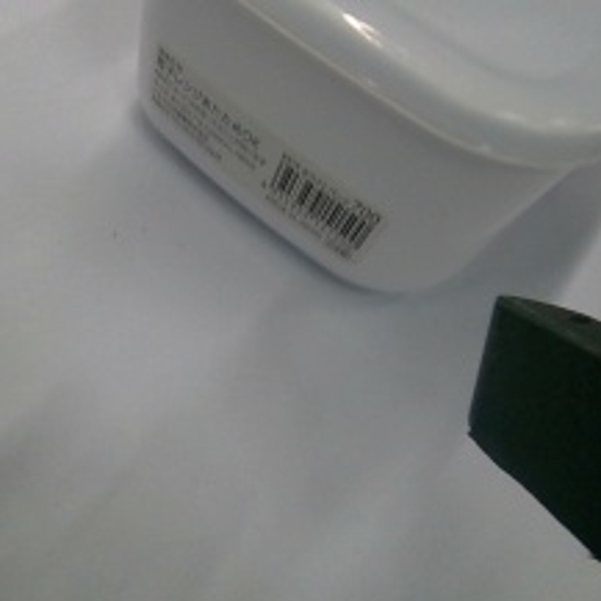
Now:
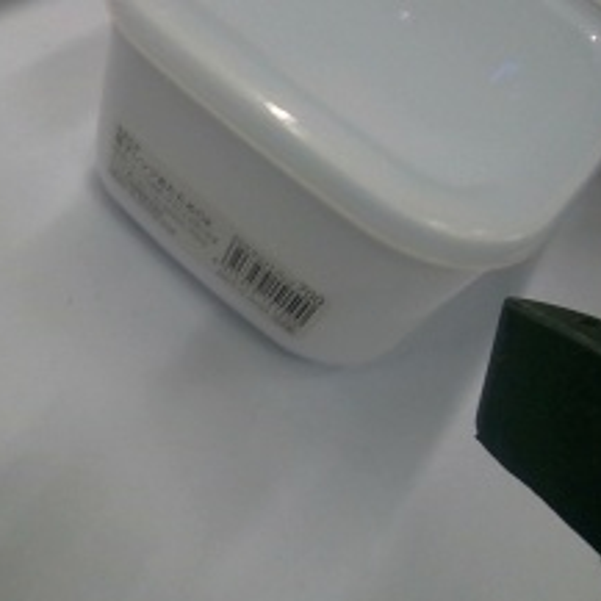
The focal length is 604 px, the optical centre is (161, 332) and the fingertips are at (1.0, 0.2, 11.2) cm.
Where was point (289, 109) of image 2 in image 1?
[342, 2]
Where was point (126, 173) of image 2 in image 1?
[168, 98]
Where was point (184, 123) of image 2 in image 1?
[228, 34]
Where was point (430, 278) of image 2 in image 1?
[508, 181]
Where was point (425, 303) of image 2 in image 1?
[497, 212]
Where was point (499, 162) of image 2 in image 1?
[587, 48]
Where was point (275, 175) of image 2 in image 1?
[327, 81]
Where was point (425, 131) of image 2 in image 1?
[498, 21]
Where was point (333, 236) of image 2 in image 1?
[392, 143]
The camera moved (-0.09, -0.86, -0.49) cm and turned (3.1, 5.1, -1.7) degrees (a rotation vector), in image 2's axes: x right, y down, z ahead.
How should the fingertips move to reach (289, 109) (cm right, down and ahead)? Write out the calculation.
Same point in image 1: (342, 2)
Lens distortion: small
Corrected for the turn = (342, 2) rotated by (-3.1, -5.1, 1.7) degrees = (289, 54)
Disparity in y = 54 − 109 = -55 px
Pixels from centre = 54 − 332 = -278 px
Depth = (focal length × move down − pixels from centre × move ahead) ÷ disparity = (604 × (-0.86) − (-278) × (-0.49)) ÷ (-55) = (-519.44 − 136.22) ÷ (-55) = -655.66 ÷ (-55) = 11.9 cm
Right of the camera = (x − centre x) × depth ÷ focal length = (289 − 161) × 11.9 ÷ 604 = 2.5 cm
Down from the camera = (y − centre y) × depth ÷ focal length = (109 − 332) × 11.9 ÷ 604 = -4.4 cm
From the fingertips = (right, down, depth) − fingertips = (2.5, -4.4, 11.9) − (1.0, 0.2, 11.2) = (1.5, -4.6, 0.7) cm
Between the fingers? no
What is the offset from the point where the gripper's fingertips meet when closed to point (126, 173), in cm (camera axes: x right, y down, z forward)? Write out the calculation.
Same point in image 1: (168, 98)
Lens distortion: small
Corrected for the turn = (168, 98) rotated by (-3.1, -5.1, 1.7) degrees = (121, 134)
Disparity in y = 134 − 173 = -39 px
Pixels from centre = 134 − 332 = -198 px
Depth = (focal length × move down − pixels from centre × move ahead) ÷ disparity = (604 × (-0.86) − (-198) × (-0.49)) ÷ (-39) = (-519.44 − 97.02) ÷ (-39) = -616.46 ÷ (-39) = 15.8 cm
Right of the camera = (x − centre x) × depth ÷ focal length = (126 − 161) × 15.8 ÷ 604 = -0.9 cm
Down from the camera = (y − centre y) × depth ÷ focal length = (173 − 332) × 15.8 ÷ 604 = -4.2 cm
From the fingertips = (right, down, depth) − fingertips = (-0.9, -4.2, 15.8) − (1.0, 0.2, 11.2) = (-1.9, -4.4, 4.6) cm
Between the fingers? no
